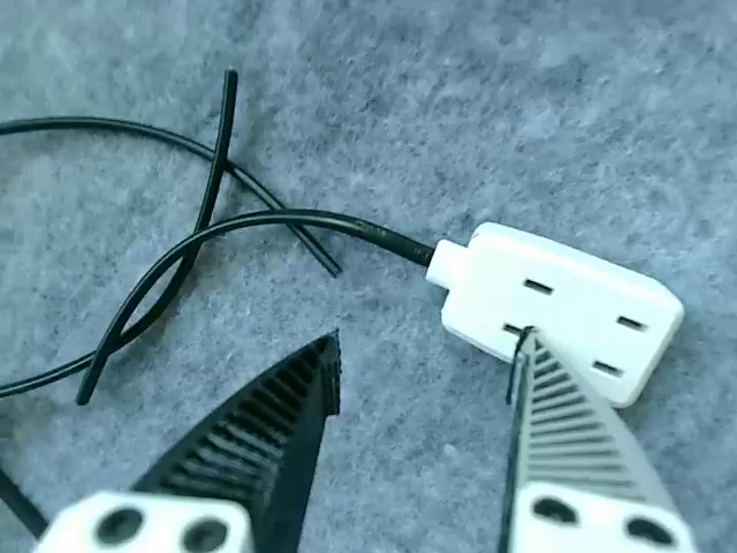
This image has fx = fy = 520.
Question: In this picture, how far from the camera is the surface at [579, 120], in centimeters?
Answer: 12.5cm.

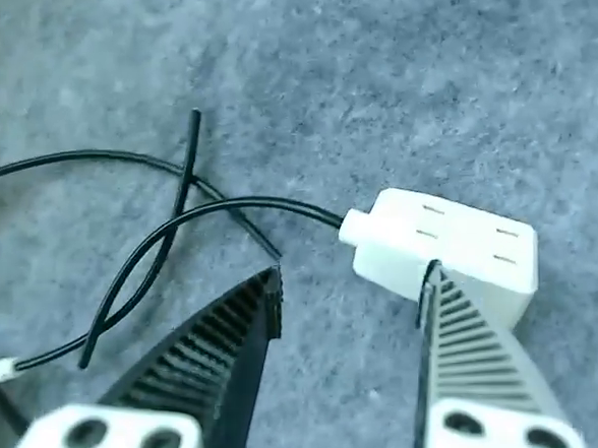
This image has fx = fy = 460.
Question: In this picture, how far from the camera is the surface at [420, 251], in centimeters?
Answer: 14.0cm.

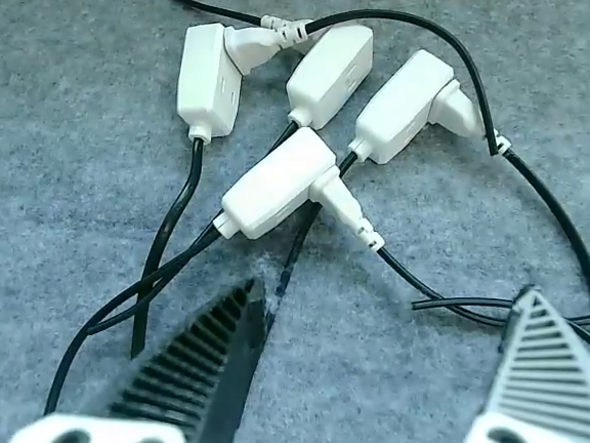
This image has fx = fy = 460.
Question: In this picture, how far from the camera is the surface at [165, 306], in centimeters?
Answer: 20.9cm.

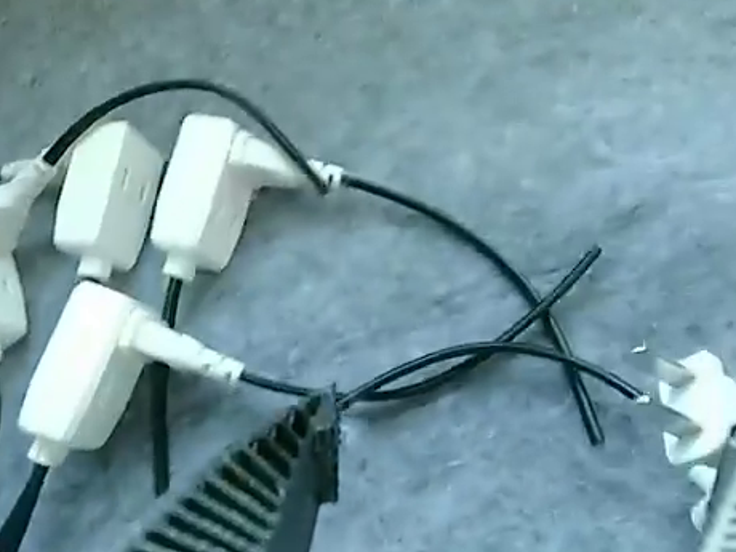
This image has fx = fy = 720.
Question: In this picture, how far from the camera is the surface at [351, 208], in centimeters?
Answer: 25.8cm.

